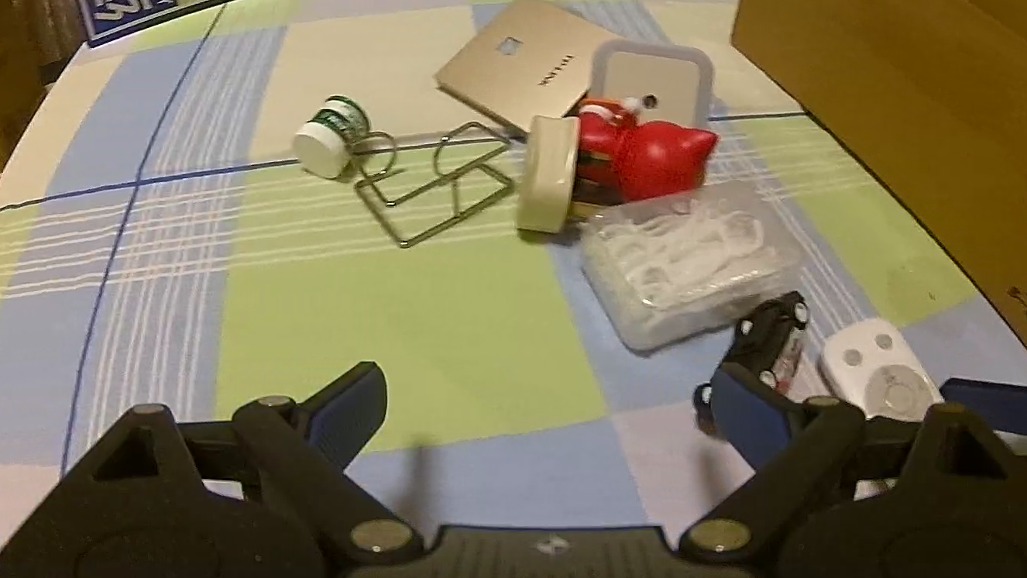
Q: What distance separates the white remote control at (x=870, y=366) from the red toy at (x=642, y=159) in centimetres? Round it.
A: 13
Q: Can you estimate how long the red toy is in centimetres? Round it.
A: 6
Q: Would the red toy make it through a 9 cm-wide passage?
A: Yes.
Q: Give the depth of the red toy relative to the camera. (in centimetres) Round it.
A: 25
Q: I'd like the distance from the camera to the white remote control. (in centimetres) Round it.
A: 20
